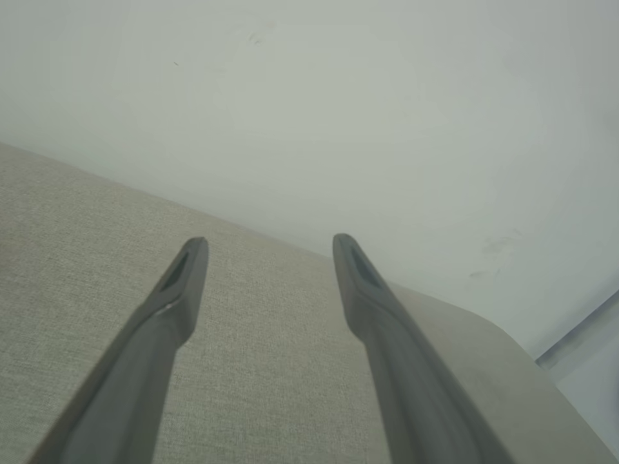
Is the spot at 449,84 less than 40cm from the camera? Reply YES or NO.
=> NO
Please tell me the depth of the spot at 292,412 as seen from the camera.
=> The estimated depth of the spot at 292,412 from the camera is 25.9cm.
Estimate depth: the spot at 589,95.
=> The spot at 589,95 has a depth from the camera of 67.1cm.
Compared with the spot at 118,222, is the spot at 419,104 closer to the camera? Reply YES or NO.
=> NO
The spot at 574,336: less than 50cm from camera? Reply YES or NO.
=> NO
